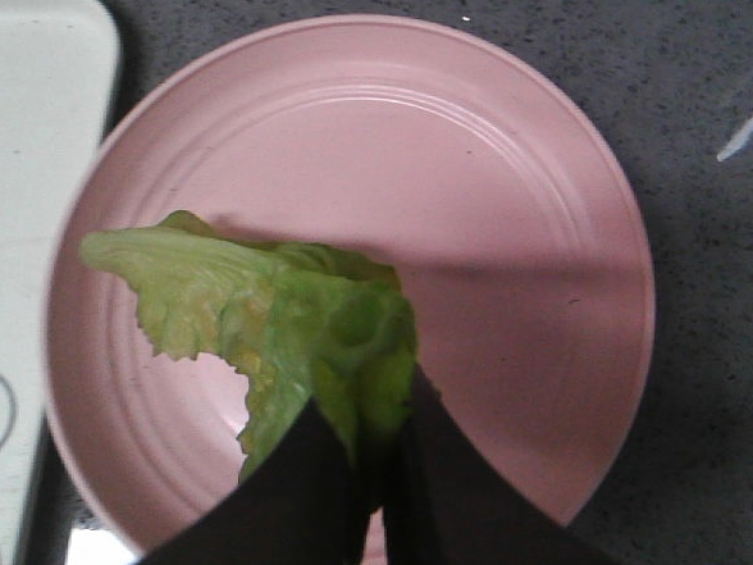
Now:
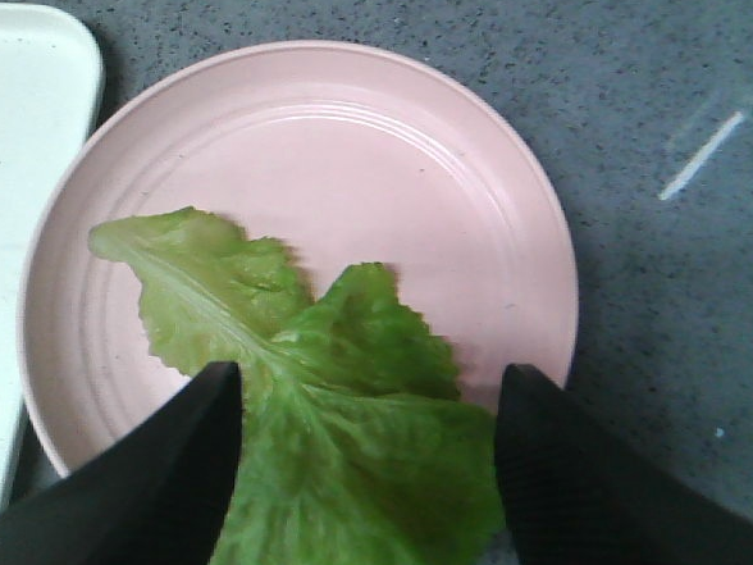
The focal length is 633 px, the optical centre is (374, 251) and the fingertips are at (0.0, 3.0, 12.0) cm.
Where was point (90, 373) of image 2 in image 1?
[119, 386]
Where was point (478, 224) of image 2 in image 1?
[534, 210]
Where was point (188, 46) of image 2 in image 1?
[209, 19]
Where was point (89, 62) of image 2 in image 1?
[107, 41]
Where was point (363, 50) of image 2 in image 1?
[399, 22]
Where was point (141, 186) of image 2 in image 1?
[168, 182]
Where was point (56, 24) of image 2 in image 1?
[73, 3]
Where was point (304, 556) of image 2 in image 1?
out of view
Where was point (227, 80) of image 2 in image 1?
[254, 63]
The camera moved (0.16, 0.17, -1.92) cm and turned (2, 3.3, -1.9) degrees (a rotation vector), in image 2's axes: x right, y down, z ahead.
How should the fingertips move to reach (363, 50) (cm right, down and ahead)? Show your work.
Match in image 1: (399, 22)
Lens distortion: small, but the shift is too small to rely on once the turn is undone
Estimated depth ≈ 25.6 cm
Right of the camera = (x - centre x) * depth / focal length = (363 - 374) * 25.6 / 633 = -0.4 cm
Down from the camera = (y - centre y) * depth / focal length = (50 - 251) * 25.6 / 633 = -8.1 cm
From the fingertips = (right, down, depth) - fingertips = (-0.4, -8.1, 25.6) - (0.0, 3.0, 12.0) = (-0.4, -11.1, 13.6) cm
Would the fingertips close on that exact spot? no
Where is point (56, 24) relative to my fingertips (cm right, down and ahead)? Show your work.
Match in image 1: (73, 3)
Lens distortion: small, but the shift is too small to rely on once the turn is undone
Estimated depth ≈ 27.9 cm
Right of the camera ≈ -13.9 cm
Down from the camera ≈ -9.9 cm
From the fingertips = (right, down, depth) - fingertips = (-13.9, -9.9, 27.9) - (0.0, 3.0, 12.0) = (-13.9, -12.9, 15.9) cm
Would the fingertips close on that exact spot? no
